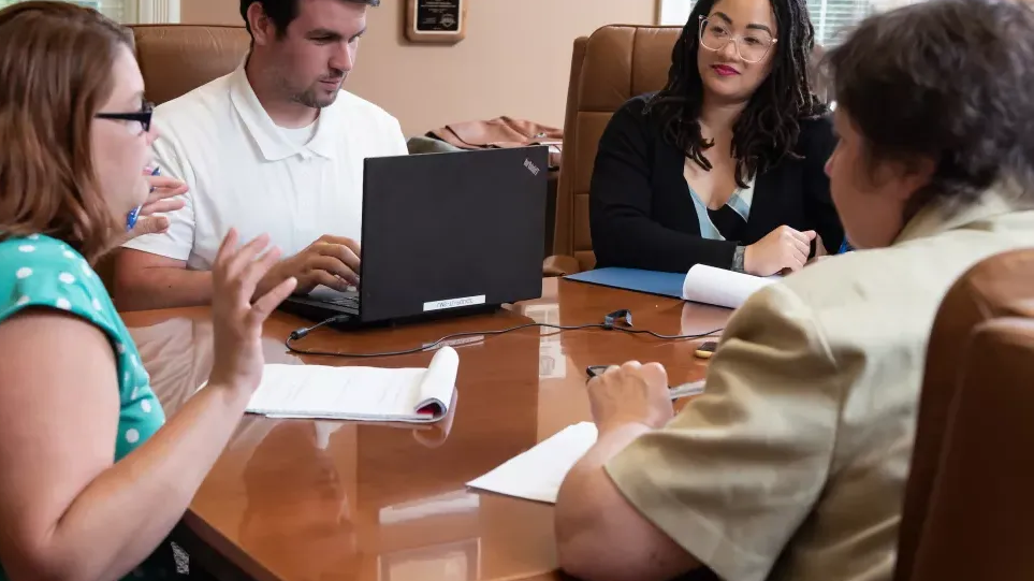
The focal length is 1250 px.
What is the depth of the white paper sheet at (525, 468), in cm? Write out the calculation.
Opposite edges: (475, 488), (593, 422)
Physical size ≈ 13.7 cm
Size in the image = √((593 - 475)² + (488 - 422)²) = 135 px
Distance = focal length × physical size / size in the image = 1250 × 13.7 / 135 = 126.9 cm
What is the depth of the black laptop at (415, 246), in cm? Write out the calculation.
Opposite edges: (284, 305), (541, 288)
Physical size ≈ 38.1 cm
Size in the image = √((541 - 284)² + (305 - 288)²) = 258 px
Distance = focal length × physical size / size in the image = 1250 × 38.1 / 258 = 184.6 cm
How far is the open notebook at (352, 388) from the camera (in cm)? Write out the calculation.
Opposite edges: (257, 386), (455, 386)
Physical size ≈ 23.4 cm
Size in the image = 455 - 257 = 198 px
Distance = focal length × physical size / size in the image = 1250 × 23.4 / 198 = 147.7 cm
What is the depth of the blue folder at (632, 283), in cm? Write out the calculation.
Opposite edges: (566, 276), (682, 292)
Physical size ≈ 20.8 cm
Size in the image = √((682 - 566)² + (292 - 276)²) = 117 px
Distance = focal length × physical size / size in the image = 1250 × 20.8 / 117 = 222.2 cm
